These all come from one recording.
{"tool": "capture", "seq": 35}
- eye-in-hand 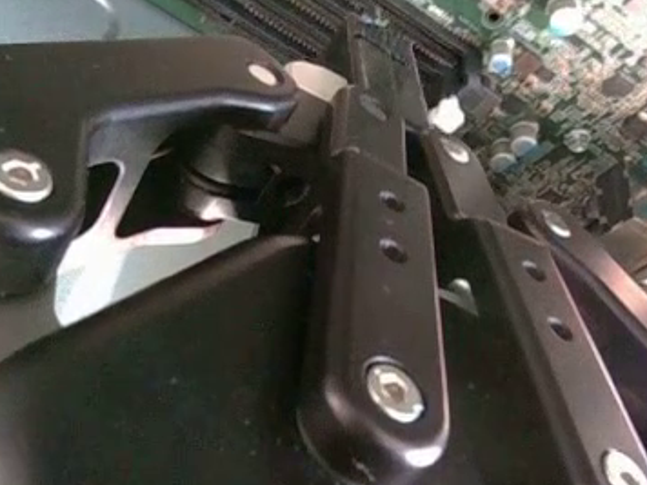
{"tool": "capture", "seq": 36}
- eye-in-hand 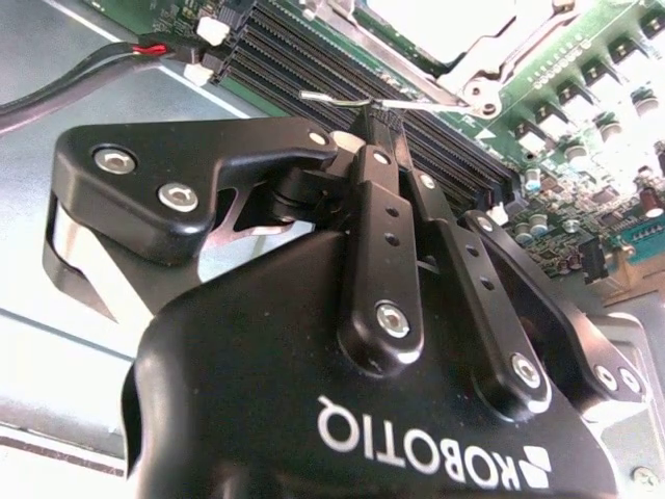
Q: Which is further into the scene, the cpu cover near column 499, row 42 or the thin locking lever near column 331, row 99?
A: The thin locking lever
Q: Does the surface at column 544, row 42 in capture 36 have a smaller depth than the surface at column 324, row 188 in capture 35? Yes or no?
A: No
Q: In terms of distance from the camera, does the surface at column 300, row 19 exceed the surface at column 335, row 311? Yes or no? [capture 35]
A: Yes
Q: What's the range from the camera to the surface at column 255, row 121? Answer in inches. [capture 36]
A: 4.0 inches
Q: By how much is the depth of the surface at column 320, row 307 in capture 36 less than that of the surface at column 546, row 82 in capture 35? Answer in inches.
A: 5.9 inches
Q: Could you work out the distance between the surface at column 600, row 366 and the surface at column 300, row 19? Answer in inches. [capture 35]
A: 6.1 inches
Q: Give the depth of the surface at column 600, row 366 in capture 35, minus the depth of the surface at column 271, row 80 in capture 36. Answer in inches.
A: -3.6 inches
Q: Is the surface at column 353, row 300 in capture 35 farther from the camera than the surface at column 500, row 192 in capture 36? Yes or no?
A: No
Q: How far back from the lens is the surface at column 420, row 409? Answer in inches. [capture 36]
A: 2.4 inches
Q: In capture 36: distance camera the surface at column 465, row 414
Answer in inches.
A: 2.5 inches
